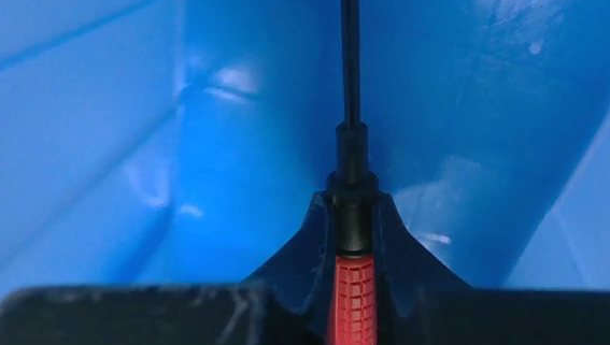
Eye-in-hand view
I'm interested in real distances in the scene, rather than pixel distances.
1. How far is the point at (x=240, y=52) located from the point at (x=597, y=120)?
It's about 112 mm.
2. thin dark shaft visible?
Yes
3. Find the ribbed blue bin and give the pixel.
(x=56, y=113)
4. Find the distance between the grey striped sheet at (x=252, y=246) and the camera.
I don't see a grey striped sheet.
